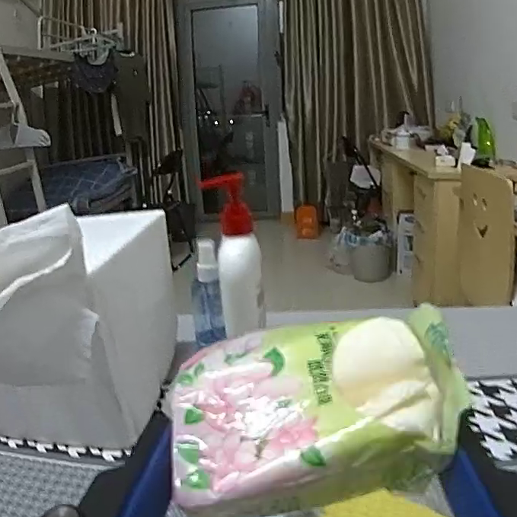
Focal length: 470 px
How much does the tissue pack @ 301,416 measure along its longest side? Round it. roughly 0.07 m
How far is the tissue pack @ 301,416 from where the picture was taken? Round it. roughly 0.11 m
